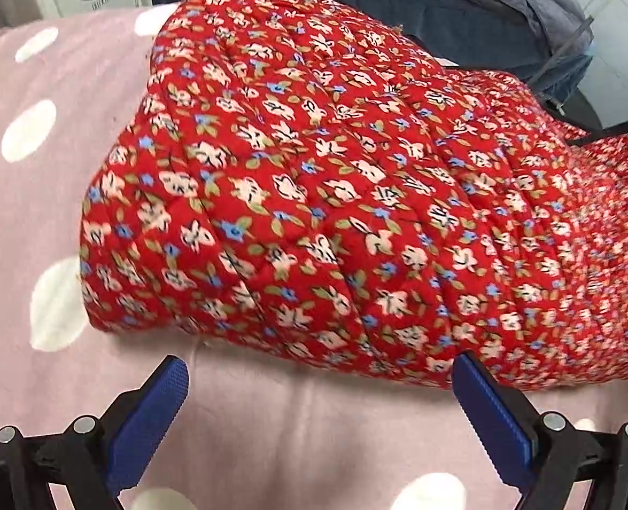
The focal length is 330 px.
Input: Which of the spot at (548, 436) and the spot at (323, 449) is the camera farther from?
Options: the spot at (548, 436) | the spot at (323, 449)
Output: the spot at (323, 449)
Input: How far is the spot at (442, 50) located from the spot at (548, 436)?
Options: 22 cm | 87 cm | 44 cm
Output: 87 cm
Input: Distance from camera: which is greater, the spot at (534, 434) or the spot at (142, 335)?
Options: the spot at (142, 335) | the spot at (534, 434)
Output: the spot at (142, 335)
